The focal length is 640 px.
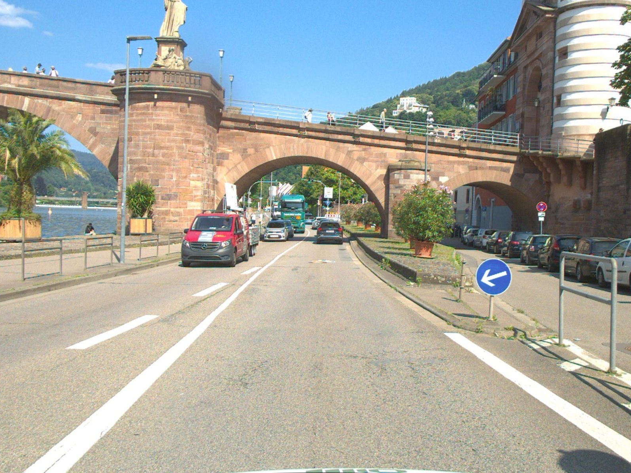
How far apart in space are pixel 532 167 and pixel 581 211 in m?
4.64

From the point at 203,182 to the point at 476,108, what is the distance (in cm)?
4552

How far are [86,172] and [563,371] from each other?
24881mm

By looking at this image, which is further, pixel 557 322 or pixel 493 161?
pixel 493 161

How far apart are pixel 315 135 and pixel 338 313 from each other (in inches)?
1273

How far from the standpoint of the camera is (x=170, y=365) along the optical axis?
7.19 m

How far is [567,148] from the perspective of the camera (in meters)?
39.7

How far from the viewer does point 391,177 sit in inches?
1656

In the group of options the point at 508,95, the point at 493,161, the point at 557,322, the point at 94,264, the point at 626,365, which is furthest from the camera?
the point at 508,95

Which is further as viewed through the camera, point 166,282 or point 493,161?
point 493,161

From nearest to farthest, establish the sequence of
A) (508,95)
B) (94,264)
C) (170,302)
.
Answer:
(170,302) < (94,264) < (508,95)

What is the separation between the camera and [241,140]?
43195 millimetres

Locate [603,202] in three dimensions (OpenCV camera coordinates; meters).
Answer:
(12.53, -1.42, 27.54)

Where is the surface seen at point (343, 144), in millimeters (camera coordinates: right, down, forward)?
(1908, -5942, 42824)

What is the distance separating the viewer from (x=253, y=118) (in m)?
42.7

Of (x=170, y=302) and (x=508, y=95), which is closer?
(x=170, y=302)

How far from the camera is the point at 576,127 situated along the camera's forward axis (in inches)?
1549

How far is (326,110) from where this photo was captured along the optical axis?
140ft

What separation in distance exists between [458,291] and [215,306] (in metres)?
6.42

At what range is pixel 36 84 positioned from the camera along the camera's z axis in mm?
43350

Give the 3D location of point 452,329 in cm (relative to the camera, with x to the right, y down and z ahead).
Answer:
(213, 138, 989)

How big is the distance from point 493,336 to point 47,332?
6.52 m

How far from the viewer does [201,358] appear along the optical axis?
7.53 meters
